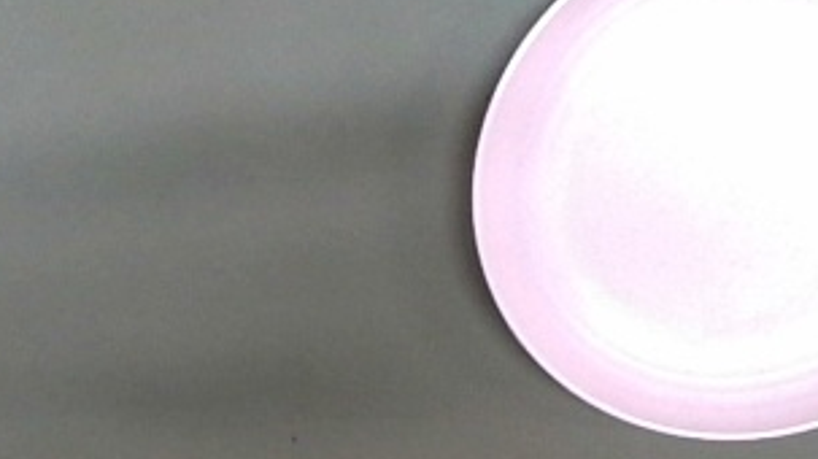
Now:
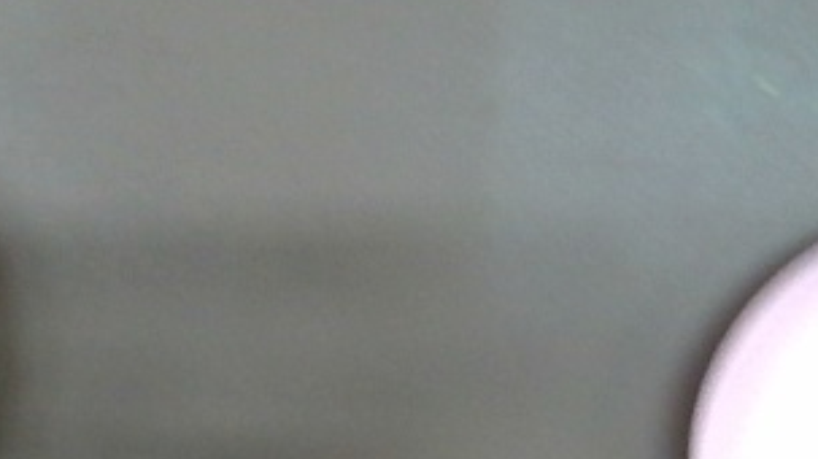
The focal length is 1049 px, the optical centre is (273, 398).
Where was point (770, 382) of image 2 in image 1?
[542, 139]
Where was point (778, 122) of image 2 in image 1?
out of view
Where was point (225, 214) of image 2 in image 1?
[7, 54]
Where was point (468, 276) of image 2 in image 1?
[245, 79]
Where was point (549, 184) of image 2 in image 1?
out of view
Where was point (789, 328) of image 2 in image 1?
[550, 80]
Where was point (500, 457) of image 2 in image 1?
[307, 256]
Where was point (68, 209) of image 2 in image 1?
out of view
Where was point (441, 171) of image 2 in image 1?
out of view
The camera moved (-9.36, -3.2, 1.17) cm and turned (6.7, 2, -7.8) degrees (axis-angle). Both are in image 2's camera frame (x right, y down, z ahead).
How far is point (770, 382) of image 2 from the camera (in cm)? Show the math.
In image 1: (542, 139)
Lens distortion: small
Corrected for the turn = (542, 139) rotated by (-6.7, -2, 7.8) degrees = (522, 302)
Parallax in x = 522 - 770 = -248 px
Pixels from centre = 522 - 273 = 249 px
Depth = (focal length × move right - pixels from centre × move ahead) / parallax = (1049 × (-9.36) - 249 × 1.17) / (-248) = (-9818.64 - 291.33) / (-248) = -10109.97 / (-248) = 40.8 cm
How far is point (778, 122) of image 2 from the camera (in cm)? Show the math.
In image 1: out of view, so can't triangulate
Depth ≈ 39.6 cm
